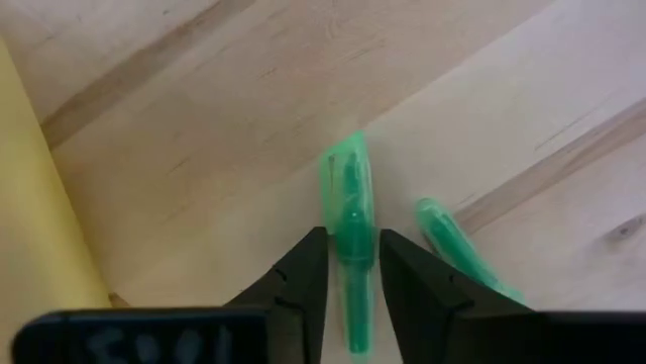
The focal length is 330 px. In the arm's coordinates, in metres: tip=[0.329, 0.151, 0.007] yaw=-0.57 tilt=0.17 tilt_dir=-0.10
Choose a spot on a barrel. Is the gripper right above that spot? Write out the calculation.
Barrel: pixel (352, 257)
Where the gripper would land: (356, 242)
Offset right in the image ≈ -0.003 m
Offset up in the image ≈ -0.002 m
Image right, in the arm's axes = (cos(yaw), sin(yaw)) = (cos(-0.57), sin(-0.57)) = (0.842, -0.540)
Image up, in the arm's axes = (-sin(yaw), cos(yaw)) = (0.540, 0.842)
Move = offset right · image right + offset up · image up = -0.003 · (0.842, -0.540) + (-0.002) · (0.540, 0.842) = (-0.004, 0.000) m
Target = tip + move = (0.329, 0.151) + (-0.004, 0.000) = (0.325, 0.151) m
Distance to move = √((-0.004)² + 0.000²) = 0.004 m
Lined up (within 0.02 m)? 0.004 < 0.02, so yes
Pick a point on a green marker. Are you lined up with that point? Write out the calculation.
Green marker: pixel (348, 203)
Where the gripper would land: (356, 242)
Offset right in the image ≈ -0.004 m
Offset up in the image ≈ 0.016 m
Image right, in the arm's axes = (cos(yaw), sin(yaw)) = (cos(-0.57), sin(-0.57)) = (0.842, -0.540)
Image up, in the arm's axes = (-sin(yaw), cos(yaw)) = (0.540, 0.842)
Move = offset right · image right + offset up · image up = -0.004 · (0.842, -0.540) + 0.016 · (0.540, 0.842) = (0.005, 0.016) m
Target = tip + move = (0.329, 0.151) + (0.005, 0.016) = (0.334, 0.167) m
Distance to move = √(0.005² + 0.016²) = 0.017 m
Lined up (within 0.02 m)? 0.017 < 0.02, so yes
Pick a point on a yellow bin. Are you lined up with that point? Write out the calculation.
Yellow bin: pixel (30, 213)
Where the gripper would land: (356, 242)
Offset right in the image ≈ -0.091 m
Offset up in the image ≈ 0.018 m
Image right, in the arm's axes = (cos(yaw), sin(yaw)) = (cos(-0.57), sin(-0.57)) = (0.842, -0.540)
Image up, in the arm's axes = (-sin(yaw), cos(yaw)) = (0.540, 0.842)
Move = offset right · image right + offset up · image up = -0.091 · (0.842, -0.540) + 0.018 · (0.540, 0.842) = (-0.067, 0.064) m
Target = tip + move = (0.329, 0.151) + (-0.067, 0.064) = (0.262, 0.215) m
Distance to move = √((-0.067)² + 0.064²) = 0.093 m
Lined up (within 0.02 m)? 0.093 ≥ 0.02, so no
